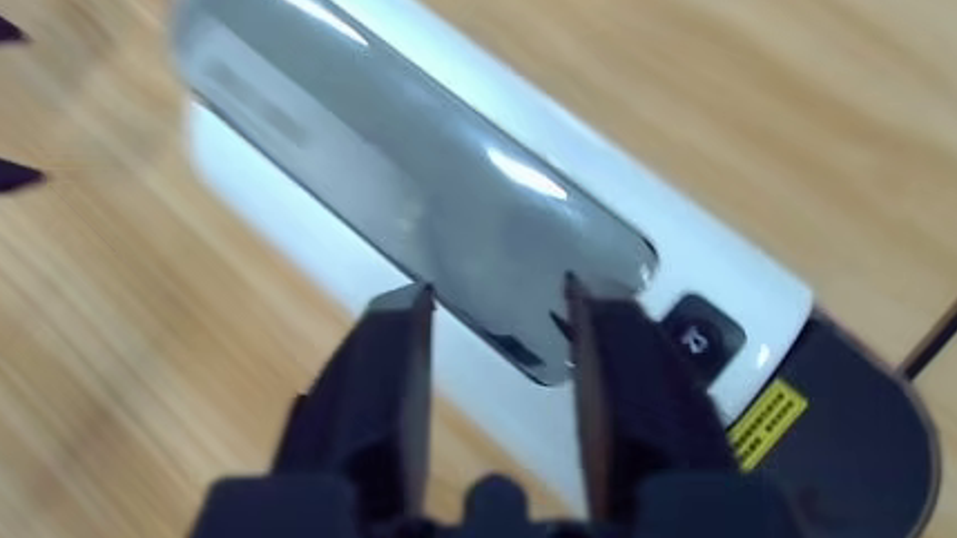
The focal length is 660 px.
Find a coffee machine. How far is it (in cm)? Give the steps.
Pixel: (433, 202)
Endpoints: (451, 401), (629, 155)
Span in pixels = √((629 − 451)² + (401 − 155)²) = 304 px
Real span ≈ 9.3 cm
Depth = focal length × real span ÷ span in pixels = 660 × 9.3 ÷ 304 = 20.2 cm
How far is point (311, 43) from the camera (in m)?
0.196
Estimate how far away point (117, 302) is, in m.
0.455
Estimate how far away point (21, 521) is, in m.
0.450
